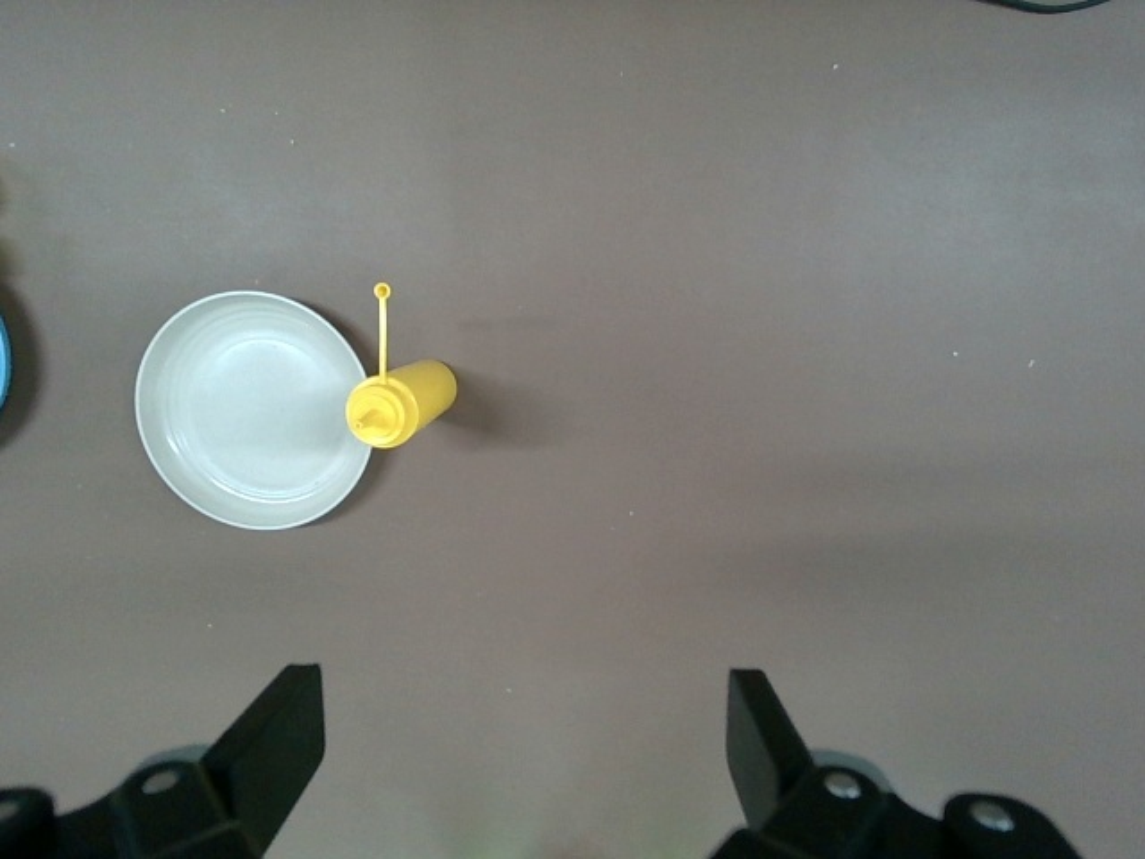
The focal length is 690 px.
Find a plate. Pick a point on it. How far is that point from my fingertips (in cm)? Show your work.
Where the fingertips would meet: pixel (531, 684), depth ~ 16.4 cm
Plate: pixel (244, 380), depth ~ 57.9 cm
Forward = object depth - fingertip depth = 57.9 - 16.4 = 41.5 cm
Right of the fingertips ~ -26.9 cm
Down from the fingertips ~ -10.3 cm
Straight-line distance = sqrt(forward**2 + right**2 + down**2) = sqrt(41.5**2 + (-26.9)**2 + (-10.3)**2) = 50.5 cm
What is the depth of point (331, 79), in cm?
54.0
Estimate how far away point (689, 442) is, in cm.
59.0
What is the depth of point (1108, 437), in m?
0.585
